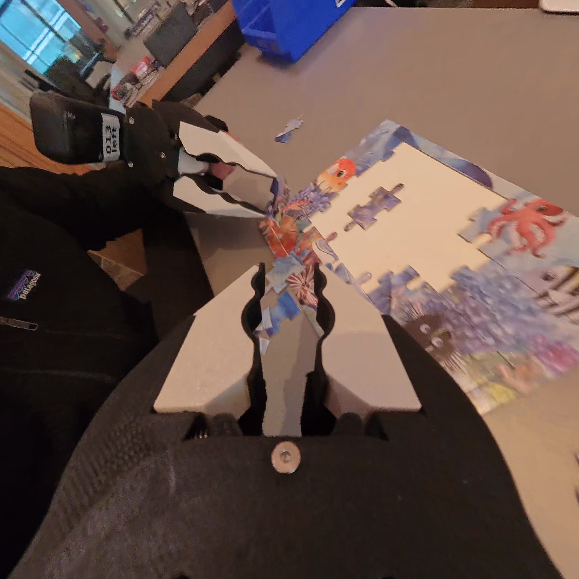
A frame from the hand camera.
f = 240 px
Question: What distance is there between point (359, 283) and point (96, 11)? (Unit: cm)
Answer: 602.2 cm

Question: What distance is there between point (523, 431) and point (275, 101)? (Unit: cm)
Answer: 58.0 cm

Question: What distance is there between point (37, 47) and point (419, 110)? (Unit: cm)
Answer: 636.9 cm

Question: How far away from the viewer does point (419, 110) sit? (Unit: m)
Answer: 0.292 m

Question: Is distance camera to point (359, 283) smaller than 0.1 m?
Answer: no

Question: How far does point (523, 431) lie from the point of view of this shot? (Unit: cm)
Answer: 15.2 cm

